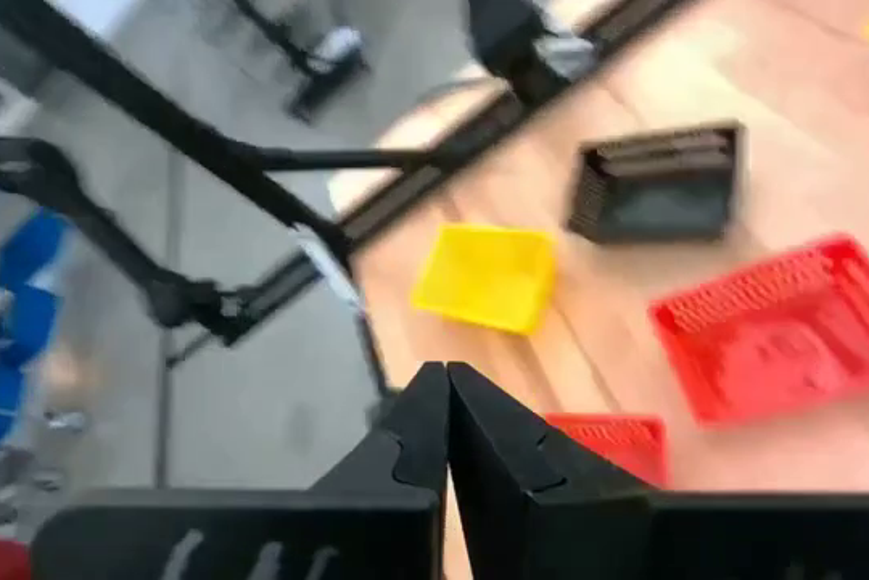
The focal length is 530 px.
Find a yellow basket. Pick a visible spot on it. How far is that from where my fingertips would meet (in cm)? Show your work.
Where the fingertips would meet: at (443, 383), depth ≈ 10.9 cm
Yellow basket: at (485, 282), depth ≈ 64.2 cm
Ahead = object depth - fingertip depth = 64.2 - 10.9 = 53.3 cm
Right of the fingertips ≈ 10.3 cm
Down from the fingertips ≈ -3.3 cm
Total distance = √(ahead² + right² + down²) = √(53.3² + 10.3² + (-3.3)²) = 54.4 cm
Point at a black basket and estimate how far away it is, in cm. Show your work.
Pixel: (657, 179)
Edge pixels: (653, 133), (657, 240)
Size in pixels = √((657 - 653)² + (240 - 133)²) = 107 px
Physical size ≈ 11.1 cm
Distance = focal length × physical size / size in pixels = 530 × 11.1 / 107 = 55.0 cm
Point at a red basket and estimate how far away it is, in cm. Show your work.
Pixel: (782, 337)
Edge pixels: (761, 263), (810, 405)
Size in pixels = √((810 - 761)² + (405 - 263)²) = 150 px
Physical size ≈ 11.7 cm
Distance = focal length × physical size / size in pixels = 530 × 11.7 / 150 = 41.3 cm
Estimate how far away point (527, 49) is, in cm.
62.2
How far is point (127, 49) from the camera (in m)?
5.212
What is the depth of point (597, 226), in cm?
53.4
